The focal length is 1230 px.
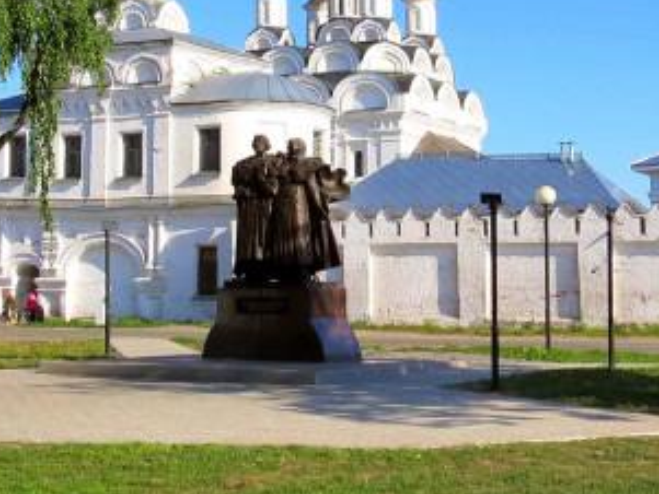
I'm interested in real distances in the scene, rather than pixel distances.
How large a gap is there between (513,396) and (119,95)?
2587 cm

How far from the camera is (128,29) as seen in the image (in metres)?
41.7

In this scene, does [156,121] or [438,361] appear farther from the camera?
[156,121]

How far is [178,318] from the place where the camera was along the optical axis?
34975 millimetres

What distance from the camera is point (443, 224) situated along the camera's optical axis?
31969 millimetres

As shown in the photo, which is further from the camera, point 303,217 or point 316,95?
point 316,95

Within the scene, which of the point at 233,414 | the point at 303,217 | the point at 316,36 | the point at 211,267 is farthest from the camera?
the point at 316,36

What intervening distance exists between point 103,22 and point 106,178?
13.7 metres

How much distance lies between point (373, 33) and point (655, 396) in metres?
41.5

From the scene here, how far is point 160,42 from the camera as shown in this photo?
36083mm

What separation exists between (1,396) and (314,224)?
14.2 ft

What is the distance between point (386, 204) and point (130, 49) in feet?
29.6

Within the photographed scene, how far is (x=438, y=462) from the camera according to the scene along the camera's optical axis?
8.09 meters

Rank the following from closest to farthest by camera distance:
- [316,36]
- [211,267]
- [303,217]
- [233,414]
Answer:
[233,414], [303,217], [211,267], [316,36]

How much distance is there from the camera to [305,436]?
957cm

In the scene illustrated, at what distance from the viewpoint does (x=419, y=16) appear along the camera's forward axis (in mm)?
57445

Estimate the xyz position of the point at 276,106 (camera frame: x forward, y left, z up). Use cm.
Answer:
(3575, 153, 411)

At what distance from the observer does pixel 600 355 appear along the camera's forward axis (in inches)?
811

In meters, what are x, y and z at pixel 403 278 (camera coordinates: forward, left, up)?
(32.37, -1.94, -0.82)

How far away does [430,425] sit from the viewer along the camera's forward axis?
33.7 ft

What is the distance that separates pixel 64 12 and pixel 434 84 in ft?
97.2

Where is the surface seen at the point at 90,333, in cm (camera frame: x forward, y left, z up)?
(2918, 567, -205)

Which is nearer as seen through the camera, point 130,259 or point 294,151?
point 294,151
